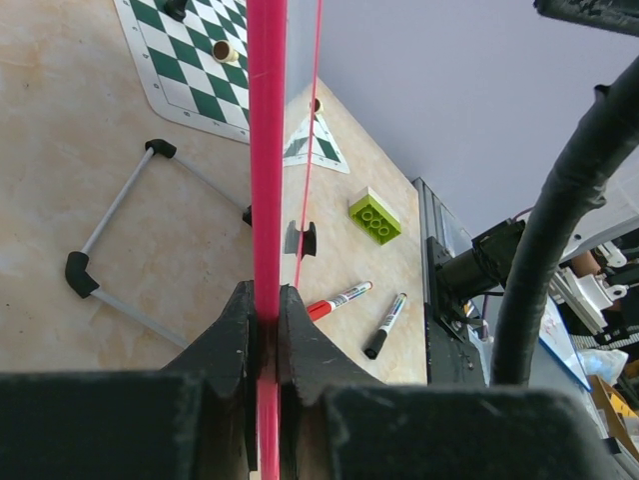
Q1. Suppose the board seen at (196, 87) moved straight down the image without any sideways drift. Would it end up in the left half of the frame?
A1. yes

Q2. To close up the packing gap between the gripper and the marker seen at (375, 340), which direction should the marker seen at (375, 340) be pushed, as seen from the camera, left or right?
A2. left

